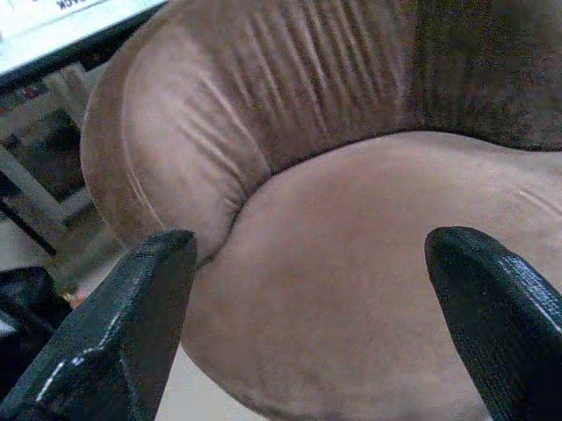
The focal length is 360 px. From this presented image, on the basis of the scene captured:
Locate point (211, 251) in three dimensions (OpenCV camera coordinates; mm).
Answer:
(-127, 68, 633)

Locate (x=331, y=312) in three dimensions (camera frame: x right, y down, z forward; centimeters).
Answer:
(6.5, 13.6, 48.6)

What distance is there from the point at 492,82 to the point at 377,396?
541 mm

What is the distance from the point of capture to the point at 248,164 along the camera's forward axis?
0.721 meters

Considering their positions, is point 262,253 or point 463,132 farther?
point 463,132

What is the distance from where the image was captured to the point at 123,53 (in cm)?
60.7

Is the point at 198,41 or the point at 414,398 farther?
the point at 198,41

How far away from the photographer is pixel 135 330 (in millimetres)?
65

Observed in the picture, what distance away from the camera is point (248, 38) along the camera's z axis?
2.177ft

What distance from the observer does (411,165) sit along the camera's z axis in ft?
2.163

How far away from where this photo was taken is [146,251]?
0.266ft

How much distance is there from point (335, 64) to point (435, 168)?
278mm

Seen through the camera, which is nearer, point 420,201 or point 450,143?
point 420,201

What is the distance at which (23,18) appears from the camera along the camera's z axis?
0.922m

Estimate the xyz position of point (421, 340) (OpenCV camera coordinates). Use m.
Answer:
(0.169, 0.158, 0.441)

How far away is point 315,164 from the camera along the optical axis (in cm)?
75.7

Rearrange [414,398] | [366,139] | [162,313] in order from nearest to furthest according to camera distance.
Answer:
[162,313]
[414,398]
[366,139]

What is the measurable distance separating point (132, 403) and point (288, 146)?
0.711 metres

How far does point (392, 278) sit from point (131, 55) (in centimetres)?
54.7

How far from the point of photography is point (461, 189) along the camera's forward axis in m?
0.580

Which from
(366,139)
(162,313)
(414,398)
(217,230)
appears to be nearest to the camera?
(162,313)

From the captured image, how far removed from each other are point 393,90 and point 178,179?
45.7 centimetres

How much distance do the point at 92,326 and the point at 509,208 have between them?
0.599m
